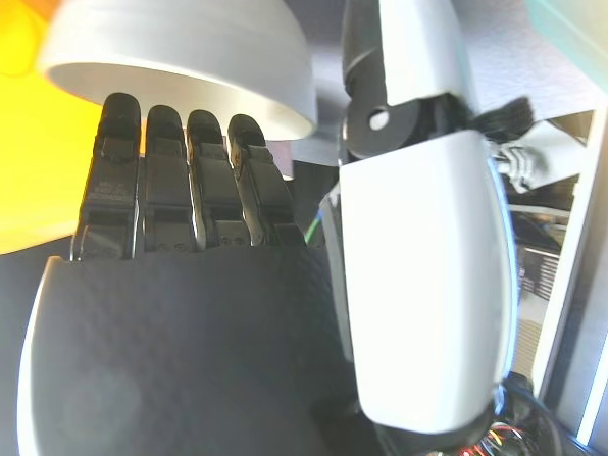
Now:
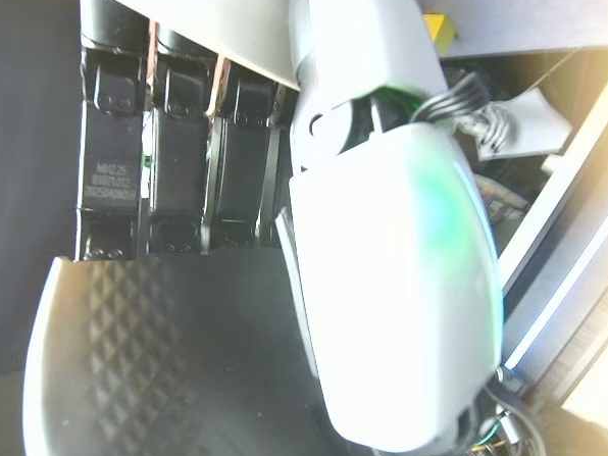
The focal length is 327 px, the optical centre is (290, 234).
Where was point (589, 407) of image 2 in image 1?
out of view
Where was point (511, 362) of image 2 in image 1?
[584, 435]
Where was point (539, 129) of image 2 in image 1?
[564, 153]
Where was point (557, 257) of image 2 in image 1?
[593, 306]
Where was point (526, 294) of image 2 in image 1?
[576, 353]
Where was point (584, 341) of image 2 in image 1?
out of view
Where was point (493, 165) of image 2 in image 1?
[541, 193]
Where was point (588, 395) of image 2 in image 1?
out of view
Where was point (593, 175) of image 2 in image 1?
[600, 213]
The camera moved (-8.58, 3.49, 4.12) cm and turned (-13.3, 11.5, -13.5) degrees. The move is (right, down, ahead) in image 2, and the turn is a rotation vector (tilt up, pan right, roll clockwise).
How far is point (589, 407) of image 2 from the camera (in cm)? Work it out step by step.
In image 1: out of view, so can't triangulate
Depth: about 32.9 cm
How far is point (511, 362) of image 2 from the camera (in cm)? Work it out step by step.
In image 1: (584, 435)
Lens distortion: too large to triangulate
Depth: about 41.1 cm
